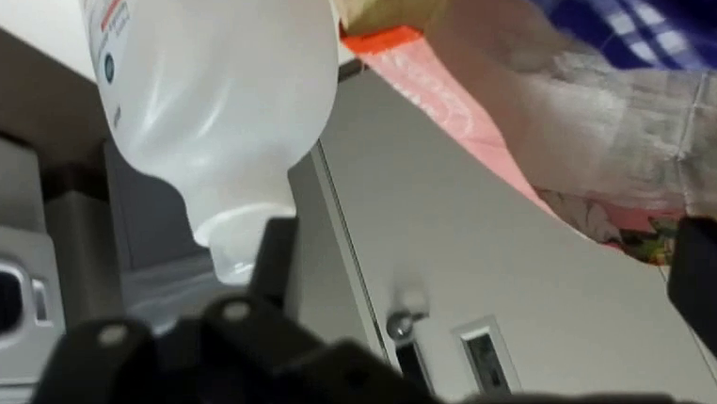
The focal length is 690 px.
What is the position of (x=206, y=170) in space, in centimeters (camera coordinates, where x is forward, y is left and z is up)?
(37.3, 8.2, 1.7)

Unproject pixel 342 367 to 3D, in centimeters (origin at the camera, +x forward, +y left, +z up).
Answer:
(9.5, 0.2, -2.2)

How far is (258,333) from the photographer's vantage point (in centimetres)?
11.1

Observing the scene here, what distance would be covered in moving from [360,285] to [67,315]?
0.962 metres

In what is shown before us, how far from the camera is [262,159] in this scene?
1.263 ft

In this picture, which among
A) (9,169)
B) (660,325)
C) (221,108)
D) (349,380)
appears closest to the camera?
(349,380)

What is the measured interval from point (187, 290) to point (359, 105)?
0.848m

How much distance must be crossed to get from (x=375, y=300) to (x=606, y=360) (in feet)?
2.148

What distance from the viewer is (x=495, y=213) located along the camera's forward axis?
2031mm

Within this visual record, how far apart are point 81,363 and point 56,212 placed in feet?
8.088

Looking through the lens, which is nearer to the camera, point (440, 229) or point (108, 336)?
point (108, 336)

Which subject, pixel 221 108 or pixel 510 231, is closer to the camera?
pixel 221 108

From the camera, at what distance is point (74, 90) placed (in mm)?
2238

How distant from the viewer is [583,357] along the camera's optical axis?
6.295ft

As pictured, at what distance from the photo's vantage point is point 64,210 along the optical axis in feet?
7.863

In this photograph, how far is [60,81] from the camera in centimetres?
216.4

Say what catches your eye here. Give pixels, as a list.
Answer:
- jug (217,19)

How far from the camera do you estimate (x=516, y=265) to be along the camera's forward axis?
1991 millimetres
